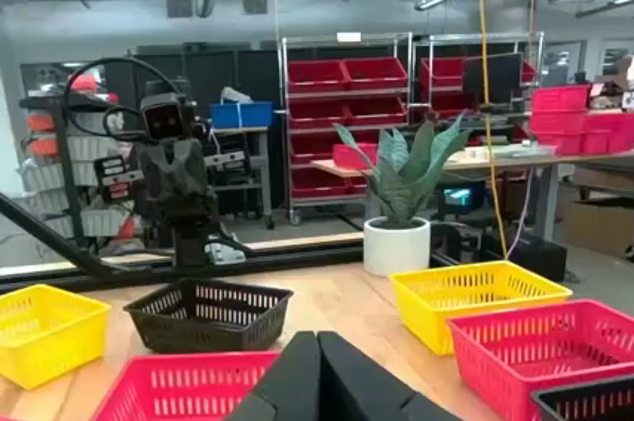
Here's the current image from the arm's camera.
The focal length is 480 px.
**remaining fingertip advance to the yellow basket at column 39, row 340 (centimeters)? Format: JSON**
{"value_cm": 30.3}

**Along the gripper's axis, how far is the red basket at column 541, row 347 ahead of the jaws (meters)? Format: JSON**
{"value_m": 0.298}

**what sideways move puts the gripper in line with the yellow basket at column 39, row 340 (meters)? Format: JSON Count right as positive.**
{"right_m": -0.225}

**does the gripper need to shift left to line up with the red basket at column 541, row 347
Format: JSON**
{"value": false}

